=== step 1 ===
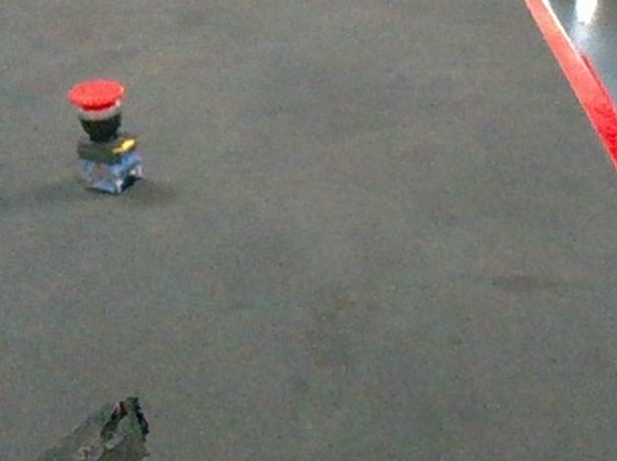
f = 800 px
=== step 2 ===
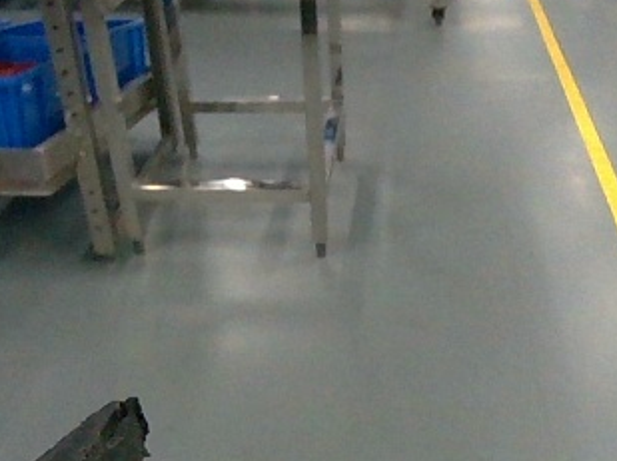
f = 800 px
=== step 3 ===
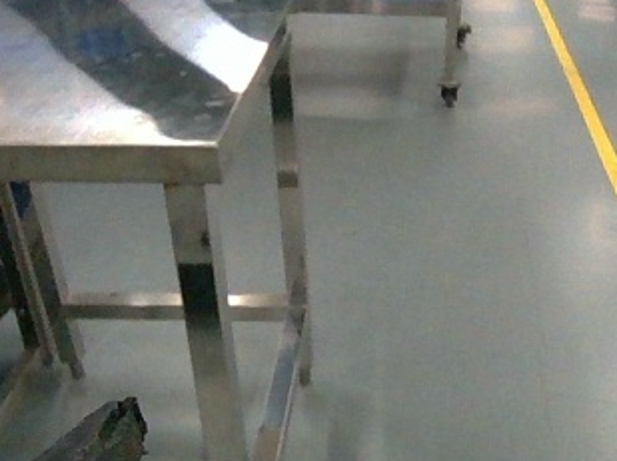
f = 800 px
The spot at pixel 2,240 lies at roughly 151.3 centimetres from the camera.
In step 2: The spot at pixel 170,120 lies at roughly 252.6 centimetres from the camera.
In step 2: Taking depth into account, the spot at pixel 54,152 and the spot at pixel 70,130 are 7.7 centimetres apart.
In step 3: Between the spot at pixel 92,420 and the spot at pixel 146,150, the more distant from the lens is the spot at pixel 146,150.
